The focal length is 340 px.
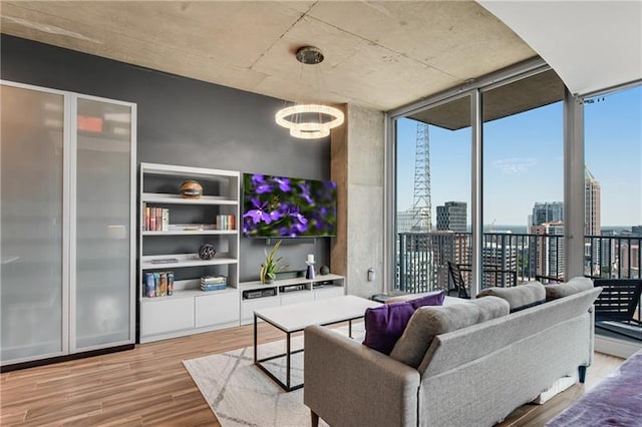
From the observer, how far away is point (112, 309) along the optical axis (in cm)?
328

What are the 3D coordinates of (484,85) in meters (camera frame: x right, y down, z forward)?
(1.98, -1.55, 4.08)

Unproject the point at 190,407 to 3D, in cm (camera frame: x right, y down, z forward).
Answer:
(-90, 133, 230)

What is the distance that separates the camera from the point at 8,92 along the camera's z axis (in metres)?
2.86

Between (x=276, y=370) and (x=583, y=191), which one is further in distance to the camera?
(x=583, y=191)

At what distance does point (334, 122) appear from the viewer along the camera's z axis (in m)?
3.43

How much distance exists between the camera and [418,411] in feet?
4.88

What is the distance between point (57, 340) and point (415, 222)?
4528mm

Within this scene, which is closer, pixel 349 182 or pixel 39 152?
pixel 39 152

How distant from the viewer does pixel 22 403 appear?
7.77ft

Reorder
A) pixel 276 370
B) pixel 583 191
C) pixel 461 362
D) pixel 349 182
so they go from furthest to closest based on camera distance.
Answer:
pixel 349 182 → pixel 583 191 → pixel 276 370 → pixel 461 362

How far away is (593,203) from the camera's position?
11.0 ft

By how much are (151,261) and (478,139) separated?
415 cm

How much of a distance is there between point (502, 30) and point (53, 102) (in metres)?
4.12

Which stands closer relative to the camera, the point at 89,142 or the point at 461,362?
the point at 461,362

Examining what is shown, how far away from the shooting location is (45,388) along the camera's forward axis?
8.45ft

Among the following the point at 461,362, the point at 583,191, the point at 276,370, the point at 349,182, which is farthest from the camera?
the point at 349,182

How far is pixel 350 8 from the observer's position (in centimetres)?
276

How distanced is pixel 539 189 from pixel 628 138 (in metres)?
0.86

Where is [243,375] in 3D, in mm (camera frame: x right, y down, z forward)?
(-633, 1320, 2732)

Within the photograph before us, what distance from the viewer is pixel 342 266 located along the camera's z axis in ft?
16.6

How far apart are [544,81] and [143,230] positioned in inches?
184

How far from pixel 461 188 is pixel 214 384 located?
144 inches
